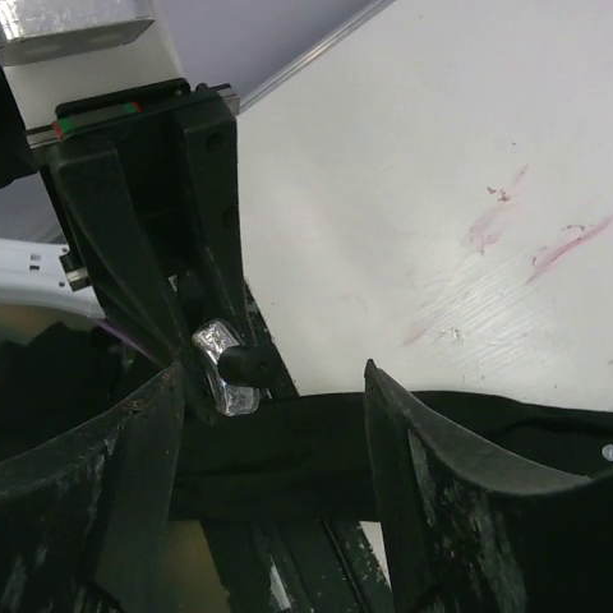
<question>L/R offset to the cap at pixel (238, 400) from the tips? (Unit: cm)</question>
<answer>Probably 1.6 cm to the left.</answer>
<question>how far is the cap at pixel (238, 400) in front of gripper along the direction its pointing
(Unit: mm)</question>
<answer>Around 18 mm to go.</answer>
